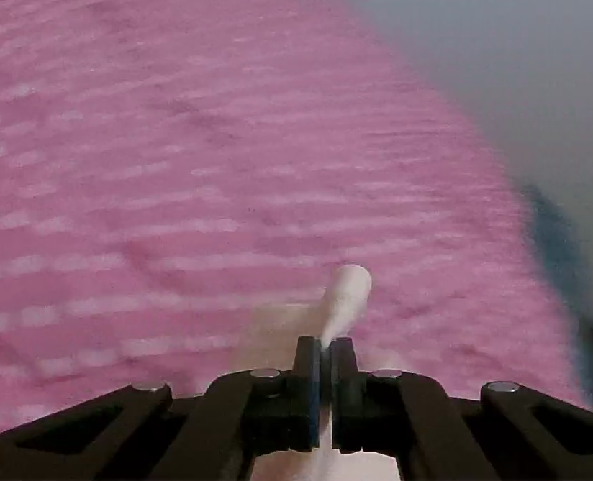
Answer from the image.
Question: What distance separates the spot at pixel (x=41, y=264) from the camera? No need to be exact.
Answer: About 241 millimetres from the camera.

Question: I need to know which of the spot at pixel (x=358, y=104) and the spot at pixel (x=343, y=235) is farther from the camera.
Answer: Probably the spot at pixel (x=358, y=104).

Question: Let me know the depth of the spot at pixel (x=268, y=170). No need to be exact.
Answer: 402 millimetres.

